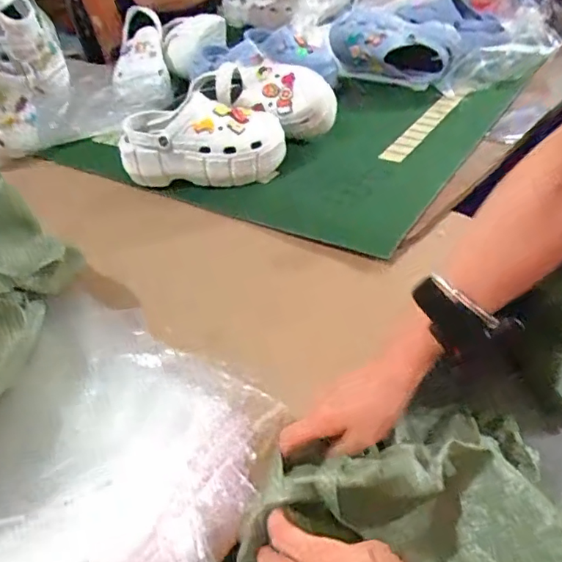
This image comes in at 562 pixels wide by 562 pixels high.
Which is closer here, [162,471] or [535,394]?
[162,471]

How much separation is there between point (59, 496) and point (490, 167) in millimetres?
750

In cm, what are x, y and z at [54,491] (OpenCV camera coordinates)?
(-18.1, 16.9, 42.3)

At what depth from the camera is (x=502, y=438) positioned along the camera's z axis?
3.715 feet

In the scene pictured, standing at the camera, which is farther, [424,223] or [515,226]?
[424,223]

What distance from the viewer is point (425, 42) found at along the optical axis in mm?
1112

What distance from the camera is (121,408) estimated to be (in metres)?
0.470

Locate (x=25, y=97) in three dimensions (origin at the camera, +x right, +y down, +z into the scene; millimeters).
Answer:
(-456, -328, 943)

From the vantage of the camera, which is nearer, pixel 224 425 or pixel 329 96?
pixel 224 425

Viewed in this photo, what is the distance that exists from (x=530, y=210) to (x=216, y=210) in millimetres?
541

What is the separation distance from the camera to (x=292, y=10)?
1524mm

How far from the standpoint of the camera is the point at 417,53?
110.6 cm

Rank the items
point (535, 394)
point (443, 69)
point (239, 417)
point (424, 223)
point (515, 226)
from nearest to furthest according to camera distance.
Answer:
point (515, 226) < point (239, 417) < point (424, 223) < point (443, 69) < point (535, 394)

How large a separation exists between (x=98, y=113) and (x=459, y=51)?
737 mm

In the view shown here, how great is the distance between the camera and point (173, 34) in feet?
4.157

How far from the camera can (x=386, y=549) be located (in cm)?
33.4

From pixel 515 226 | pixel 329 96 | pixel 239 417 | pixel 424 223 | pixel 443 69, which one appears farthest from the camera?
pixel 443 69

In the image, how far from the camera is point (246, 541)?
0.415 meters

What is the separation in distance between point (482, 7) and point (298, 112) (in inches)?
29.11

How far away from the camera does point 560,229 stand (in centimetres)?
35.5

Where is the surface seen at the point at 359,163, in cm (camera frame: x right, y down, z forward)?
(13.9, -20.6, 93.3)

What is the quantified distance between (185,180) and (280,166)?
0.155 m

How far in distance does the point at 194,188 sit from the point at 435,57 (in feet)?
1.919
